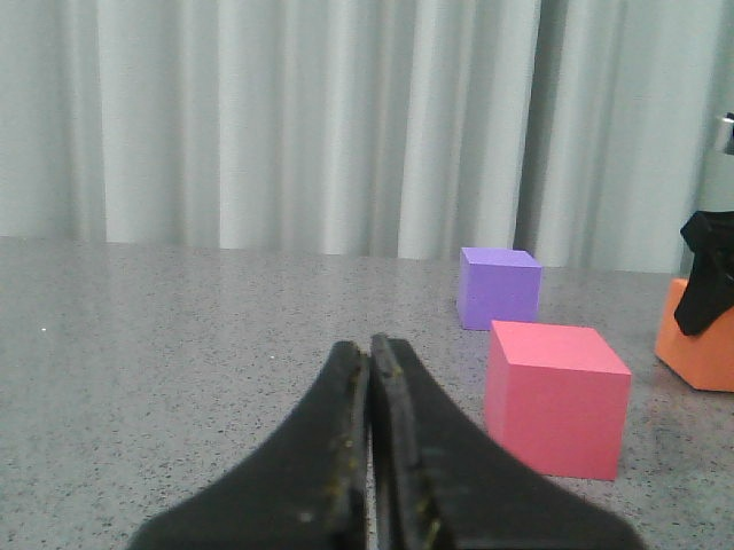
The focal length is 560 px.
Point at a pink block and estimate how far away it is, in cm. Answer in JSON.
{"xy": [556, 394], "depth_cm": 28.5}
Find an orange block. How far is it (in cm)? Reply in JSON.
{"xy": [702, 358], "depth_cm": 39.2}
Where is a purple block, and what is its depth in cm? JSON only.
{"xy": [500, 277], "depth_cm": 47.7}
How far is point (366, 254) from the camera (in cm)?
75.1
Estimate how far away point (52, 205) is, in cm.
74.1
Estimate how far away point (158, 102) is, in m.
0.702
